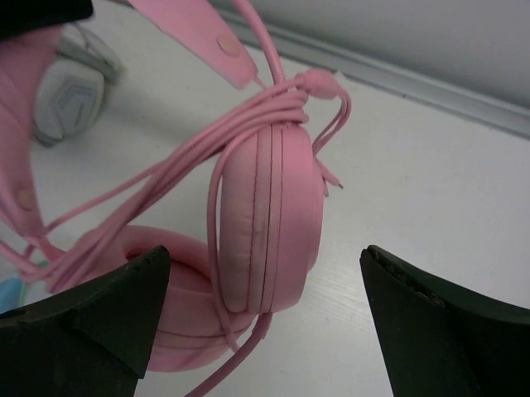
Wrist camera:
How far ahead of the fingertips is the grey cup seen at (70, 83), measured along the gripper's pointing direction? (Unit: m) Digits only.

0.313

Give the lateral move that would center the gripper on the grey cup seen at (70, 83). (Unit: m) Digits only. Use signs: + is right.

-0.252

